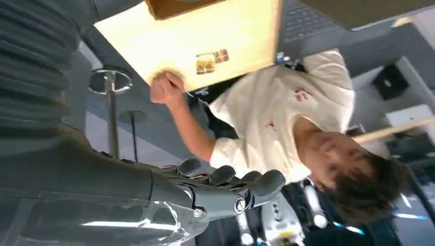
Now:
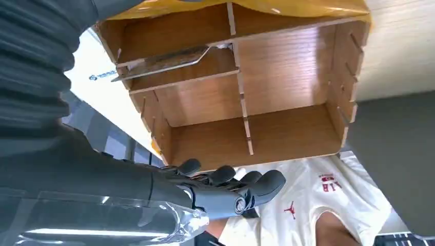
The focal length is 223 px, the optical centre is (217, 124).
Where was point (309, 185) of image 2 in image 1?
[284, 100]
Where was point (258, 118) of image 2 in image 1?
out of view
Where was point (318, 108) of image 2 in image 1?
out of view
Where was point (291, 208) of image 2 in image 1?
[271, 123]
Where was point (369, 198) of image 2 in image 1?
[336, 98]
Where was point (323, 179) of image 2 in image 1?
[296, 91]
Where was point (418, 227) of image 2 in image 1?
[353, 24]
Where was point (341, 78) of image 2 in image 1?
out of view
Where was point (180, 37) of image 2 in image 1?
out of view
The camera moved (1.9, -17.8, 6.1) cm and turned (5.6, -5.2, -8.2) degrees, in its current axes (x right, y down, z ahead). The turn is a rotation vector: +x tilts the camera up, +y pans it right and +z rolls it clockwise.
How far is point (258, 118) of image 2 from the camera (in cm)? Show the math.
In image 1: out of view, so can't triangulate
Estimated depth ≈ 27.0 cm
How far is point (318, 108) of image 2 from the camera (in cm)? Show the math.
In image 1: out of view, so can't triangulate
Estimated depth ≈ 26.2 cm
